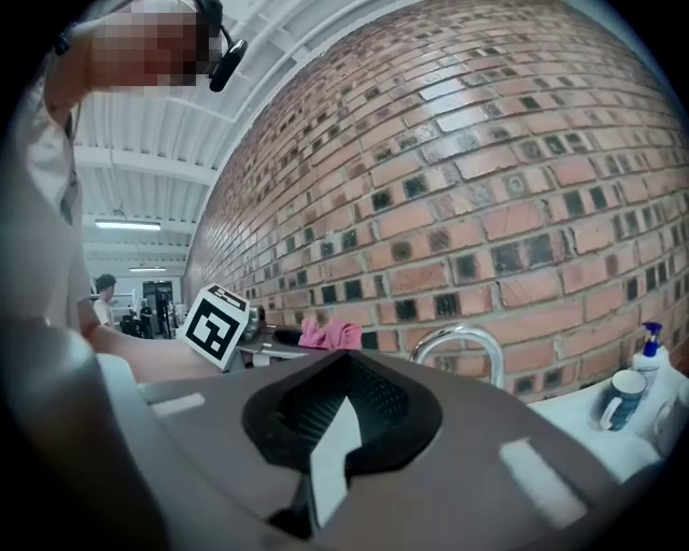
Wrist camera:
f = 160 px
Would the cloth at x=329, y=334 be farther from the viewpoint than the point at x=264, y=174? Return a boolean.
False
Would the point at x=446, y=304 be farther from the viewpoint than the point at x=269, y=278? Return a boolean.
False
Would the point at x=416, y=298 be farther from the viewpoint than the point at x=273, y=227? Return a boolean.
False
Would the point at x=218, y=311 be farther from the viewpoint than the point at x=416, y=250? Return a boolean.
False
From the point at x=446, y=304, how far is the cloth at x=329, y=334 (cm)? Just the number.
21.5
